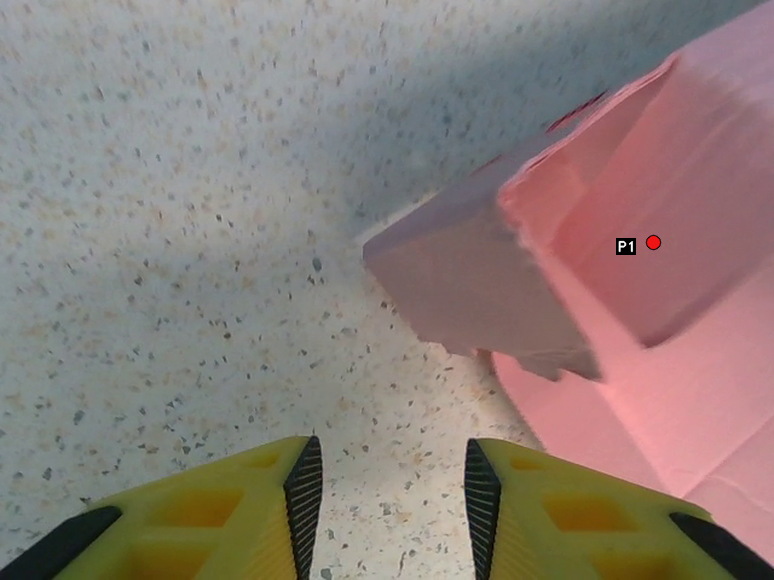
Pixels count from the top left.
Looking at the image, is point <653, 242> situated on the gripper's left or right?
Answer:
Right.
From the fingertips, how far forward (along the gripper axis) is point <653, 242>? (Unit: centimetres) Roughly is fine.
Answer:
Approx. 3 centimeters.
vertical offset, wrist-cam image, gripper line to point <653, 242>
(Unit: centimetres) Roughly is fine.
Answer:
4 centimeters up.
